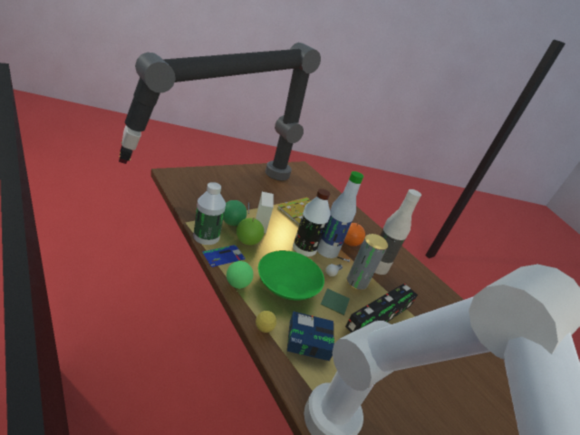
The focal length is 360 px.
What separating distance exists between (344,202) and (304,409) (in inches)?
17.71

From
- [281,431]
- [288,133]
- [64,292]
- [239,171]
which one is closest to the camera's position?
[288,133]

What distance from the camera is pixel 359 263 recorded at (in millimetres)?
818

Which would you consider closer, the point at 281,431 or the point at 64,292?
the point at 281,431

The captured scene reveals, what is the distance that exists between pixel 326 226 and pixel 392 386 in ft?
1.27

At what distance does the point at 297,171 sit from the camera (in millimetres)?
1303

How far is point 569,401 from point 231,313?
0.56 meters

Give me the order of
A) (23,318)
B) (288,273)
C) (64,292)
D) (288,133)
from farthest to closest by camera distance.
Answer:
(64,292) → (288,133) → (288,273) → (23,318)

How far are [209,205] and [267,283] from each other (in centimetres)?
21.4

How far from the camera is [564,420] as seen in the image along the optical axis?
254mm

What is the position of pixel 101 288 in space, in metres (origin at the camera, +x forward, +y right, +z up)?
(1.721, -0.904, -0.340)

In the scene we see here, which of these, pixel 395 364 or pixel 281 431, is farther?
pixel 281 431

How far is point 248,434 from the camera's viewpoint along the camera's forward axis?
53.11 inches

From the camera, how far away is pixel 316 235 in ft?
2.87

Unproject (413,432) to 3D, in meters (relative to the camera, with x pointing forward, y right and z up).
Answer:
(0.596, 0.205, -0.357)

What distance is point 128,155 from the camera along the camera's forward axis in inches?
33.83

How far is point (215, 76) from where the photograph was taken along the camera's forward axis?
869 mm

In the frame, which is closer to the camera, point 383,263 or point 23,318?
point 23,318

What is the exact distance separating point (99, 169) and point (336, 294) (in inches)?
91.30

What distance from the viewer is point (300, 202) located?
110.4 centimetres

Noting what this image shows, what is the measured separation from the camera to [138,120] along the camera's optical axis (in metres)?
0.83

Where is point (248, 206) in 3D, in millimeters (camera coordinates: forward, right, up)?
(1027, -118, 32)

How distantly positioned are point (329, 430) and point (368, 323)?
23.5 centimetres
